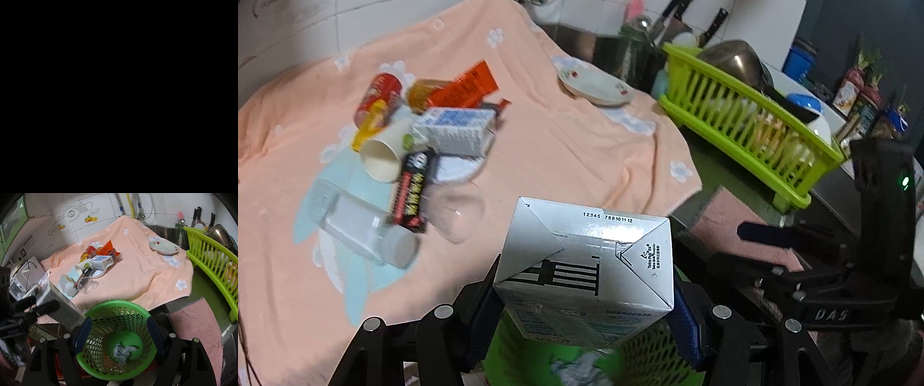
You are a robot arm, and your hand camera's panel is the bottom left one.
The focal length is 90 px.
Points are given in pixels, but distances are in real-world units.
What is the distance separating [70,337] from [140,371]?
20.7 centimetres

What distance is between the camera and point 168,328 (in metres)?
0.230

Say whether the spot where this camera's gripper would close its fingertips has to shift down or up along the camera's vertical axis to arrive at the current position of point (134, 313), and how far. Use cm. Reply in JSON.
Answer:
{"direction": "down", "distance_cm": 3.5}

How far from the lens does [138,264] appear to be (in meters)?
0.382

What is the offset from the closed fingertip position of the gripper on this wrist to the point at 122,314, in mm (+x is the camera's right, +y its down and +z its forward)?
(15, 48, 238)

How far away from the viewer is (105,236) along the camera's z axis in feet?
1.891

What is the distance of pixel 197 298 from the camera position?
214 mm

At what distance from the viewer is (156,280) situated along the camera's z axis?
294 mm

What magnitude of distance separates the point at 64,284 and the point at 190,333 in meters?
0.474

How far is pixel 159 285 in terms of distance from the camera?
0.925 feet

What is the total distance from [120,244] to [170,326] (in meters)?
0.545

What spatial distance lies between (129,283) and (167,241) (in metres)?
0.426

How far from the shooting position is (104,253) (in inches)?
16.50

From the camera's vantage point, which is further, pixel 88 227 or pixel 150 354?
pixel 88 227

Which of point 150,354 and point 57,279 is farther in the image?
point 57,279

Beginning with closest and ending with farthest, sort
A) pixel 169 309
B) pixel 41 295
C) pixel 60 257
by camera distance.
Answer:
pixel 41 295 → pixel 169 309 → pixel 60 257

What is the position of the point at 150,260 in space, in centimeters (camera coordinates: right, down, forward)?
(14.7, -15.7, 38.8)

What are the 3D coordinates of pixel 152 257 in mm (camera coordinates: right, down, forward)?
(166, -183, 403)

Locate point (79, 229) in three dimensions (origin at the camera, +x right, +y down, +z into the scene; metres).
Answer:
(-0.300, -0.502, 0.528)

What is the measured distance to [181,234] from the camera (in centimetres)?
39.5

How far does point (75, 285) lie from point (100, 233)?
466 mm

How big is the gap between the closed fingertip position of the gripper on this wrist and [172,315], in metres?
0.168

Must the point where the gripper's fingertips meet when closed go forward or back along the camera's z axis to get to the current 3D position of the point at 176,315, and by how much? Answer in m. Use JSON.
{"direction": "forward", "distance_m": 0.077}

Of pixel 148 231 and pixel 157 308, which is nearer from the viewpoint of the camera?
pixel 157 308

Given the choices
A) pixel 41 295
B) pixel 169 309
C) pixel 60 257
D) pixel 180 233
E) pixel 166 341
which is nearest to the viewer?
pixel 166 341

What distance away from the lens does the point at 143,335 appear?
347mm

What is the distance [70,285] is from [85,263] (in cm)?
14.6
